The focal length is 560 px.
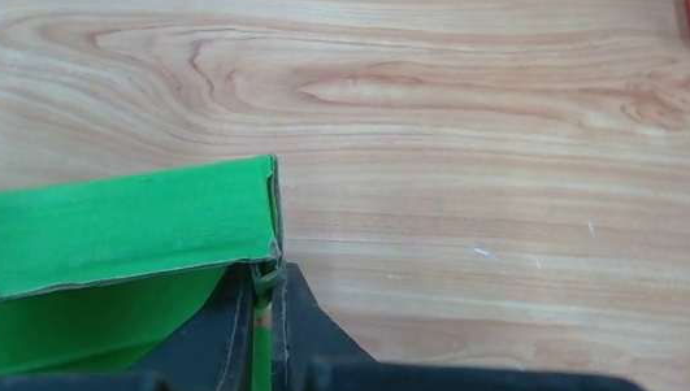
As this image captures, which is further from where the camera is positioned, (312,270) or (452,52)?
(452,52)

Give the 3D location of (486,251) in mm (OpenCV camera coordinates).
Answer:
(48, 19, 200)

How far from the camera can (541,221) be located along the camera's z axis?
0.208 m

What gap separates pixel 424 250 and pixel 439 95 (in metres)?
0.063

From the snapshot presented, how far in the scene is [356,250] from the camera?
7.55 inches

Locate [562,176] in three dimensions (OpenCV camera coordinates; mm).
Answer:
(78, -7, 217)

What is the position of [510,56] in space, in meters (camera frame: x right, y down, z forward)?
(0.064, -0.055, 0.235)

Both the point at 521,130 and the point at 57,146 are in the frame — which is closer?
the point at 57,146

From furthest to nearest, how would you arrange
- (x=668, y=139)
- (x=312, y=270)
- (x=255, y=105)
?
(x=668, y=139)
(x=255, y=105)
(x=312, y=270)

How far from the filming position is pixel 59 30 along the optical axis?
0.206m

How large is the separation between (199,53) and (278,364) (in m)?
0.160

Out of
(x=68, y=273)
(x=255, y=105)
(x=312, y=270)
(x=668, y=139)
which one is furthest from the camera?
(x=668, y=139)

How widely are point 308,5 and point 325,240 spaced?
0.100 meters

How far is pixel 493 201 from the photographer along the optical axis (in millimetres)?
208

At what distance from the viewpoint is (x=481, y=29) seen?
0.782 ft

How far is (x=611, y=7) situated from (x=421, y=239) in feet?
0.455

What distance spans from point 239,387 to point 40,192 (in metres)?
0.056

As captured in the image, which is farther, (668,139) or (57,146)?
(668,139)

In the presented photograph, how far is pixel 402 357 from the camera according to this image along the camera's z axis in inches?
7.09

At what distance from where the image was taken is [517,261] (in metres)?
0.200

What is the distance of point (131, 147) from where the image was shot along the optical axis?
0.192m

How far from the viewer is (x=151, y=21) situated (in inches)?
8.44

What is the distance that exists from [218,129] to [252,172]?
0.323 ft
